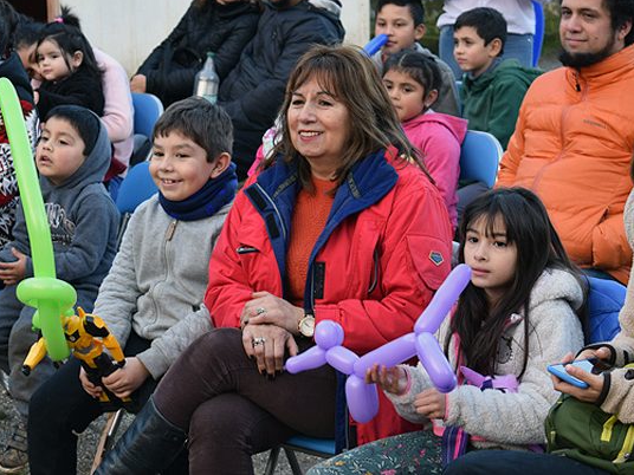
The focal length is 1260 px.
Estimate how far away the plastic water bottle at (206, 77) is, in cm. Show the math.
Endpoints: (212, 52), (204, 99)
Physical size ≈ 21.9 cm
Apparent size = √((212 - 204)² + (99 - 52)²) = 48 px
Depth = focal length × physical size / apparent size = 1260 × 21.9 / 48 = 574.9 cm
